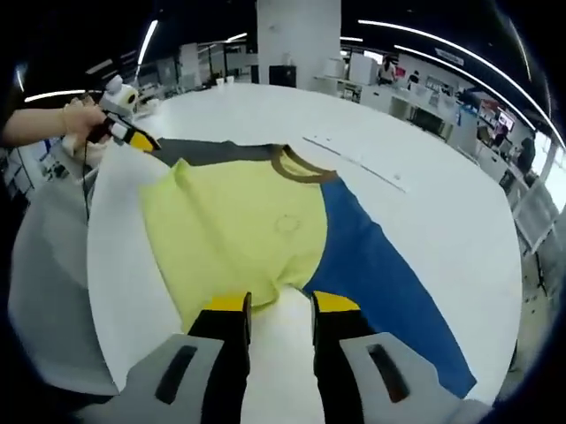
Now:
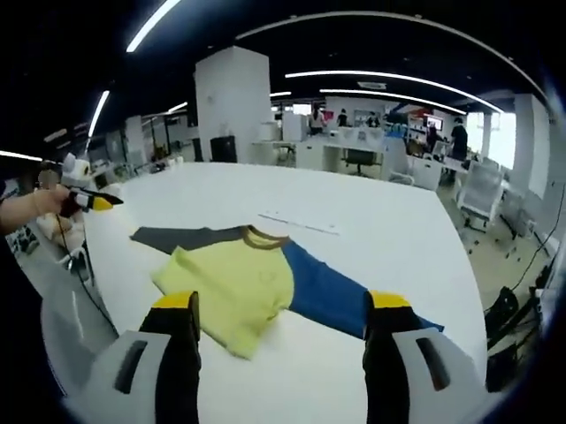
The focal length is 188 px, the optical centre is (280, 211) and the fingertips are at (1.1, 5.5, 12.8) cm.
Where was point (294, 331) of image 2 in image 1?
[299, 329]
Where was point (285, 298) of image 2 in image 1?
[303, 267]
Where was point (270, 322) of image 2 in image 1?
[263, 311]
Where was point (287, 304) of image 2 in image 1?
[305, 277]
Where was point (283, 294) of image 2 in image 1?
[301, 260]
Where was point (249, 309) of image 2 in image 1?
[239, 276]
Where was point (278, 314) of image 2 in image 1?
[279, 297]
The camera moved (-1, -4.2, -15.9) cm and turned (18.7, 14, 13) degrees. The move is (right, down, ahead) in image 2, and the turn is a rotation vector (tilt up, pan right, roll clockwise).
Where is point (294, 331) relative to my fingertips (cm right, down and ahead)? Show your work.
In image 1: (299, 329)
Lens distortion: significant, but it mostly cancels in the depth
Without the rotation = (299, 329) rotated by (-18.7, -14, -13) degrees = (294, 433)
Disparity in y = 433 - 331 = 102 px
Pixels from centre = 433 - 211 = 222 px
Depth = (focal length × move down - pixels from centre × move ahead) / disparity = (188 × (-4.2) - 222 × (-15.9)) / 102 = (-789.6 - (-3529.8)) / 102 = 2740.2 / 102 = 26.9 cm
Right of the camera ≈ 2.3 cm
Down from the camera ≈ 20.3 cm
Offset = (right, down, depth) - fingertips = (2.3, 20.3, 26.9) - (1.1, 5.5, 12.8) = (1.2, 14.8, 14.1) cm
Between the fingers? no
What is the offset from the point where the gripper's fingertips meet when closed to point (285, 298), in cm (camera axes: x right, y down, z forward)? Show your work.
In image 1: (303, 267)
Lens distortion: too large to triangulate
Depth by eye ≈ 33.5 cm
Right of the camera ≈ 0.9 cm
Down from the camera ≈ 16.7 cm
Offset = (right, down, depth) - fingertips = (0.9, 16.7, 33.5) - (1.1, 5.5, 12.8) = (-0.2, 11.2, 20.7) cm
Between the fingers? no
